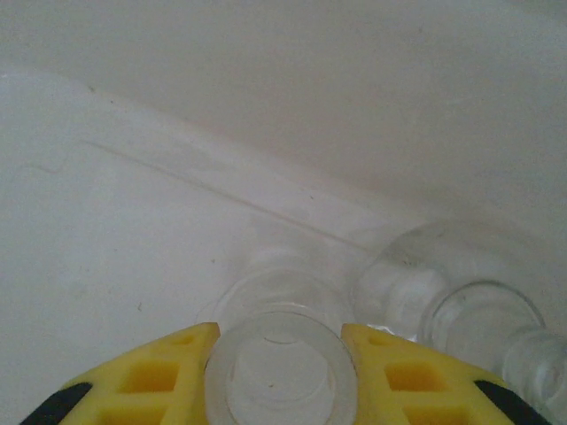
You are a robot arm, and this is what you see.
Which is farther away in this picture, the spot at (191,147) or the spot at (348,337)? spot at (191,147)
So how far away from us is the tub at (133,221) in this picture, in cm? 16.8
What's the z-distance of the spot at (170,113) from the camera, in cm? 17.0
Need the closer of the spot at (118,192) and the spot at (202,373) to the camera. spot at (202,373)
is the spot at (171,366) further away than 5cm from cam yes
